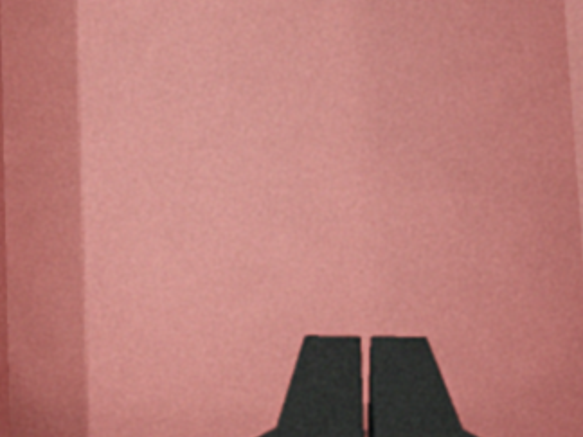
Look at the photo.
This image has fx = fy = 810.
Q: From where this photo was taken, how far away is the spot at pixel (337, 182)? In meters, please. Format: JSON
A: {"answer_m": 0.159}
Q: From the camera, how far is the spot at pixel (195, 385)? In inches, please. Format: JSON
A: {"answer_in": 6.7}
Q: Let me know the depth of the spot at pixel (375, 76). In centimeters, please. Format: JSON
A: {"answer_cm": 15.7}
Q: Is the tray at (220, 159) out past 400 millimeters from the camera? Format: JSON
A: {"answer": false}
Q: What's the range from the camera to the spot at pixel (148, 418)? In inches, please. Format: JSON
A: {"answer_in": 7.0}
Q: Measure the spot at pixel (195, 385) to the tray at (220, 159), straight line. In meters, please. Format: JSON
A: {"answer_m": 0.048}
